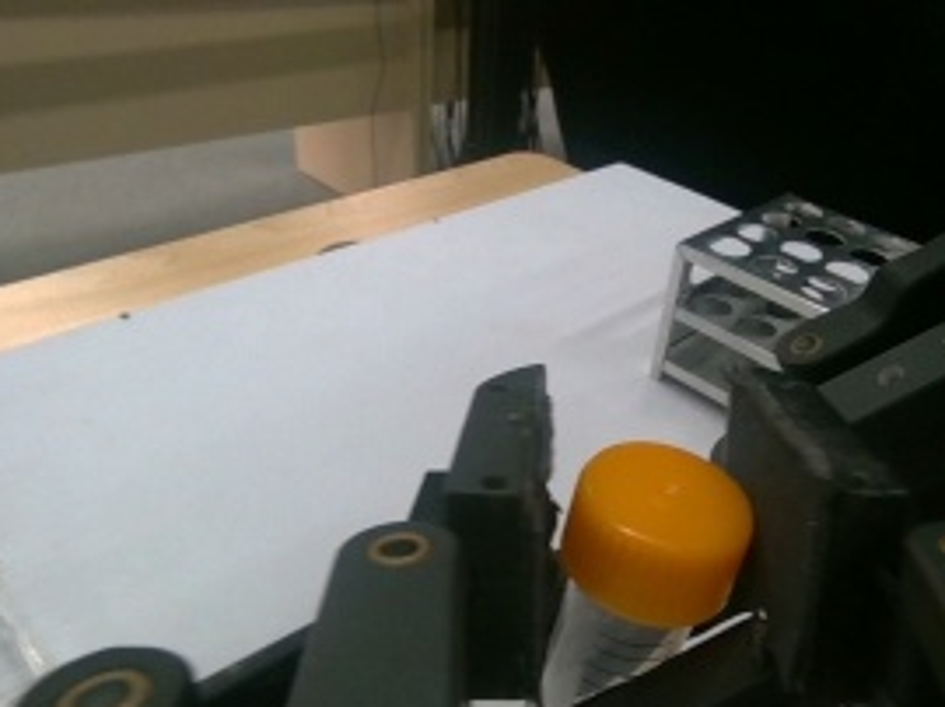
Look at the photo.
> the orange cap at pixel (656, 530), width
~21 millimeters
